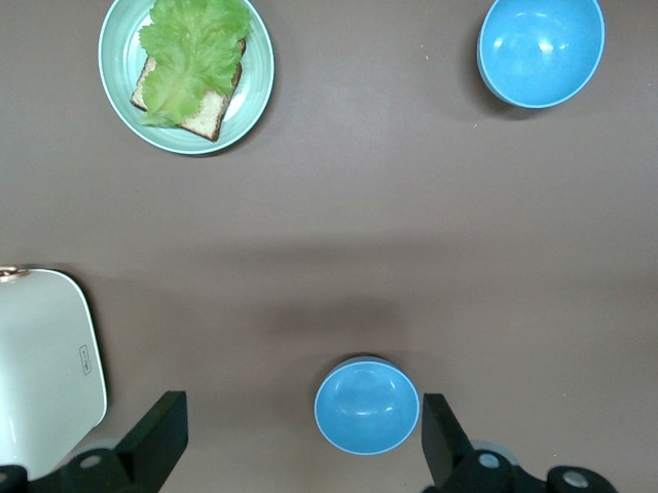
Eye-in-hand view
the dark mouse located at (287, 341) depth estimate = no dark mouse in view
